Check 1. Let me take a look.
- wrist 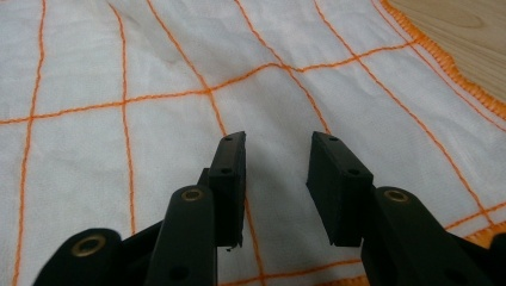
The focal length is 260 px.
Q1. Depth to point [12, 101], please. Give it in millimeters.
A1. 133

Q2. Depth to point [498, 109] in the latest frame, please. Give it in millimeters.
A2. 123

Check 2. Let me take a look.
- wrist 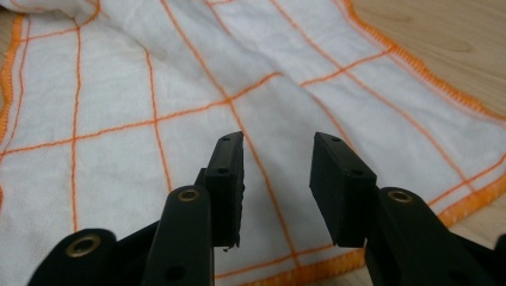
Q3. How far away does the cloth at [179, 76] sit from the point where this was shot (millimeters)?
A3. 162

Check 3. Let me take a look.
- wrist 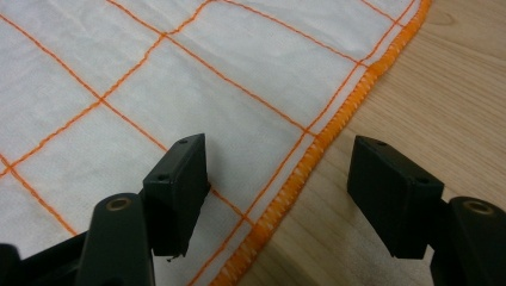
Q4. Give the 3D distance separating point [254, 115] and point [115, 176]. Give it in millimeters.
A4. 67

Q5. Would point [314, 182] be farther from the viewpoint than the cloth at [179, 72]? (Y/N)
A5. N

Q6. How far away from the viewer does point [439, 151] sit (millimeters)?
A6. 116

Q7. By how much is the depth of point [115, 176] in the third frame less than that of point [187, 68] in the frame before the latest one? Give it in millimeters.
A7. 51

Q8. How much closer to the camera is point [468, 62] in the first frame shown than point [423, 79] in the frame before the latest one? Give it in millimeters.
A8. 21

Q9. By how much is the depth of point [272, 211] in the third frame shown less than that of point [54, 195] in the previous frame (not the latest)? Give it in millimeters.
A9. 25

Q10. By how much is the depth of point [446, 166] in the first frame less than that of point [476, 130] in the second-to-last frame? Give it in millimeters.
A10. 26

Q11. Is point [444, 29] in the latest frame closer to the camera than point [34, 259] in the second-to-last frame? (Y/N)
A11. N

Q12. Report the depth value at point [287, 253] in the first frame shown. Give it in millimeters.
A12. 100

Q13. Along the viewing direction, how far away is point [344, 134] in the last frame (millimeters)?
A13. 119

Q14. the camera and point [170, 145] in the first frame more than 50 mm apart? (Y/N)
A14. Y

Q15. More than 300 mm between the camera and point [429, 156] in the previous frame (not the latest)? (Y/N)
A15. N

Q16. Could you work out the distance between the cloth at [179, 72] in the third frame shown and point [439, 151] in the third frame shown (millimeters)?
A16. 130

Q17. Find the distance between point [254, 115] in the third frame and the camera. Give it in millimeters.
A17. 124

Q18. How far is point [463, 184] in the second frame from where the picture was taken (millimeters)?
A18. 125

